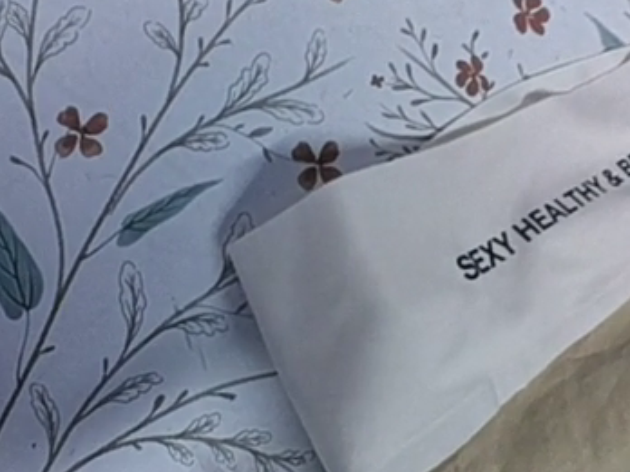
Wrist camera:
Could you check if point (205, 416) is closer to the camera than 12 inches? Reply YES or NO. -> YES.
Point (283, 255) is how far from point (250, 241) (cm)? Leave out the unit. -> 0.9
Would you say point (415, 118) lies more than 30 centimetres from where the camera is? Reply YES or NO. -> NO.
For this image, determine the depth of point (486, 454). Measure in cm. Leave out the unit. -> 14.6
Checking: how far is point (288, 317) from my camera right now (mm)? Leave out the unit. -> 144
